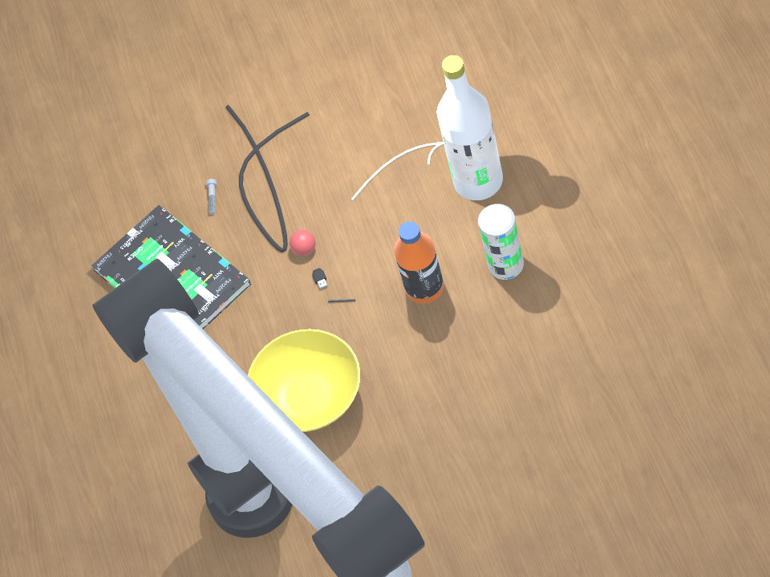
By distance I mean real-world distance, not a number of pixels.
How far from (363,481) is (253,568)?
199 mm

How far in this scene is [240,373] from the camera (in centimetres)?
293.3

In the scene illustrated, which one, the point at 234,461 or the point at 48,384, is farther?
the point at 48,384

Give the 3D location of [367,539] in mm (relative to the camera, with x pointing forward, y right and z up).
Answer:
(2789, -20, -299)

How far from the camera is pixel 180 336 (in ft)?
9.680

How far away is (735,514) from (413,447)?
466mm

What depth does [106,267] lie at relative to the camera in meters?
3.566

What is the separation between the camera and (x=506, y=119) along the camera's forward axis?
3610 mm

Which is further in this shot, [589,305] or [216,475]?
[589,305]

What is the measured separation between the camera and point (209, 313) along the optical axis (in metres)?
3.496

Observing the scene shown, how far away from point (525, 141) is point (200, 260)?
0.528 m

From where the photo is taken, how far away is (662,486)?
325.9 cm

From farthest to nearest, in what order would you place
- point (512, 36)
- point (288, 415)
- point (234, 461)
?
point (512, 36), point (288, 415), point (234, 461)

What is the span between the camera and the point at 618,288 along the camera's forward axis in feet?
11.250

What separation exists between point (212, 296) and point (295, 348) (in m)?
0.167

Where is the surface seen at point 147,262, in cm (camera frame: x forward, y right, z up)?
(355.9, -36.0, 4.0)

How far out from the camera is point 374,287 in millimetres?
3493
